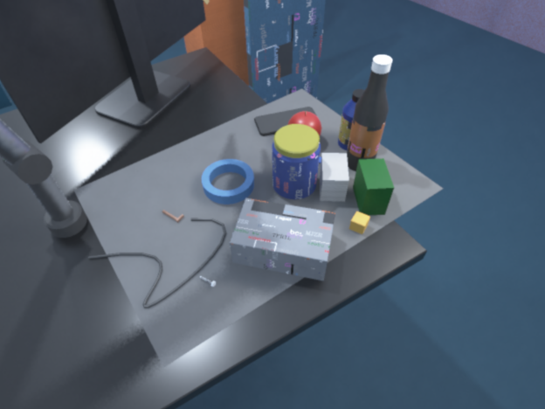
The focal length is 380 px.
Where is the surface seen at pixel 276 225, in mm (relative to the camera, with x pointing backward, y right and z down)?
(-647, 6, 35)

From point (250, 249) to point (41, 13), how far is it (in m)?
0.575

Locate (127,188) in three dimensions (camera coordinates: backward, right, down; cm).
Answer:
(-79.3, -30.7, -3.4)

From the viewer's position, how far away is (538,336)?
1465mm

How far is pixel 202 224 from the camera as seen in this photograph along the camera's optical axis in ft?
2.389

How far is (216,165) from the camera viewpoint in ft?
2.623

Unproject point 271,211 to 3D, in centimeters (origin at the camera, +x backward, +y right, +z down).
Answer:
(-66.8, -0.3, 1.2)

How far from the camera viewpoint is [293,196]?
75.2 centimetres

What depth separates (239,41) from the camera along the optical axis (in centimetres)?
205.9

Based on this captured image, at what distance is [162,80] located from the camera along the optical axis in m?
1.044

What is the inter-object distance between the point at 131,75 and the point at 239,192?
442mm

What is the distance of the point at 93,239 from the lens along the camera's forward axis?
707mm

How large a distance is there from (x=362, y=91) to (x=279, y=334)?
1.636ft

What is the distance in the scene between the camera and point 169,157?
0.854 meters

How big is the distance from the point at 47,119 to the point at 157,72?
38.9 centimetres

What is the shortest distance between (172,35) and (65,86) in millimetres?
355

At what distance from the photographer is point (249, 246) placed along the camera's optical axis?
2.034 ft

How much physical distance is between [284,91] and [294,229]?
66.18 inches
